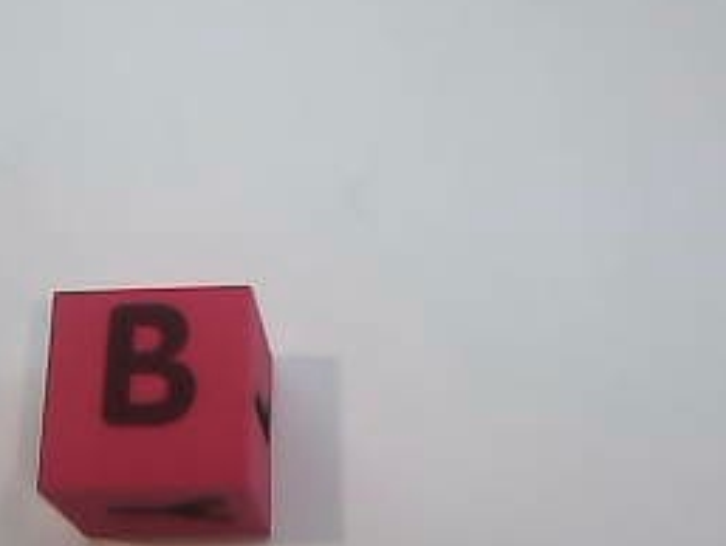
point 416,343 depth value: 363 millimetres.
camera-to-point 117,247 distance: 381 millimetres.
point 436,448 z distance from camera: 349 millimetres.
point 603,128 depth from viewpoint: 391 millimetres.
